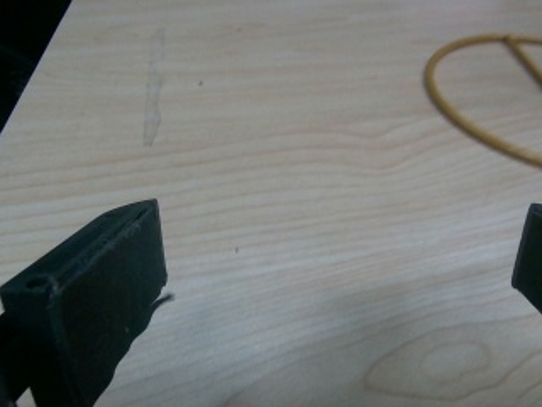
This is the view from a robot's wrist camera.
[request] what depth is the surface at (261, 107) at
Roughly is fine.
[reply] 9 inches or so.
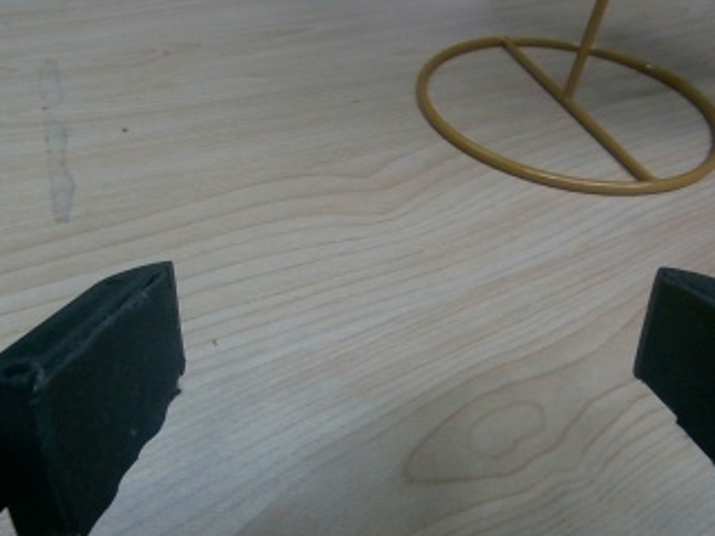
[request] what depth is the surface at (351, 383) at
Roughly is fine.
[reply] 6 inches or so.
